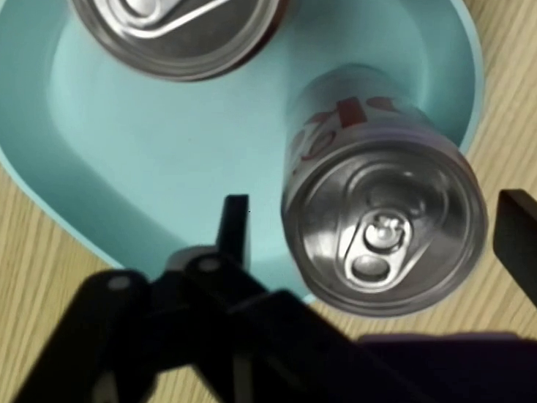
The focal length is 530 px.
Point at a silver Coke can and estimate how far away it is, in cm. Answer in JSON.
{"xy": [385, 211], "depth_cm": 14.2}
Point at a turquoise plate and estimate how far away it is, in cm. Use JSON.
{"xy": [128, 149], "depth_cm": 25.8}
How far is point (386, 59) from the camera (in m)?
0.234
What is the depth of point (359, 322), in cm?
27.9
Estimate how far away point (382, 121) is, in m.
0.147
